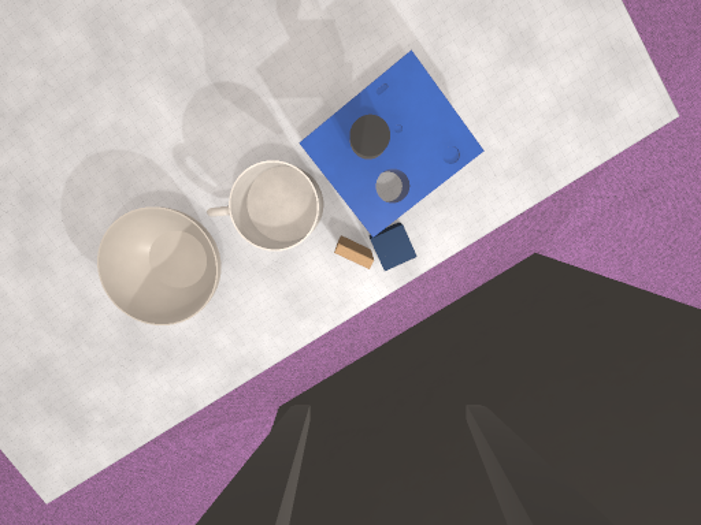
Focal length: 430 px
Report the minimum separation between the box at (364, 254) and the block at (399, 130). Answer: 0.021 meters.
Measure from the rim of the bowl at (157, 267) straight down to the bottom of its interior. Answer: 0.059 meters.
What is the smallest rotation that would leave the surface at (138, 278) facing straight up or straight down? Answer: 48°.
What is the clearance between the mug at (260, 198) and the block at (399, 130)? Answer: 0.015 meters.
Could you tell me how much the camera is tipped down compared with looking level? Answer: 81°.
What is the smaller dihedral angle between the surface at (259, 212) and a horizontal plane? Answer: 0°.
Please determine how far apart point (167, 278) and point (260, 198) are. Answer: 0.163 meters.
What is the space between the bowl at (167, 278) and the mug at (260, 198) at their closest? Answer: 0.015 meters.
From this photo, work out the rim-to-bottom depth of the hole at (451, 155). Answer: 0.004 meters.
